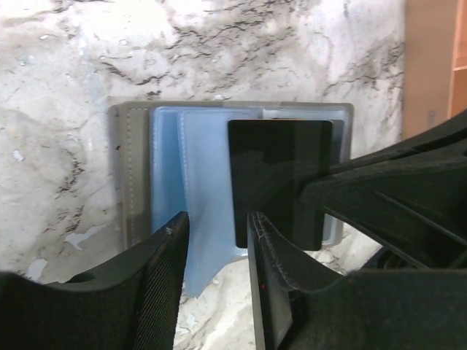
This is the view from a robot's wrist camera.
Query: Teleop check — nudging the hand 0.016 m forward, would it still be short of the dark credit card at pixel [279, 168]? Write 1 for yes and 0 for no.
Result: 1
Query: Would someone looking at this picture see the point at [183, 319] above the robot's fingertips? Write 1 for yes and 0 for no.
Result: 0.
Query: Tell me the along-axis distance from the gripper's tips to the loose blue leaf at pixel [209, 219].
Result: 1.0 cm.
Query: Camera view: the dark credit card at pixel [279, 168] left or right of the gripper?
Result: Right.
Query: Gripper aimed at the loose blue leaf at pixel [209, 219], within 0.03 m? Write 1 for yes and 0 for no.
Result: 1
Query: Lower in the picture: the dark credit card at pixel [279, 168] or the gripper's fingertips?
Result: The gripper's fingertips.
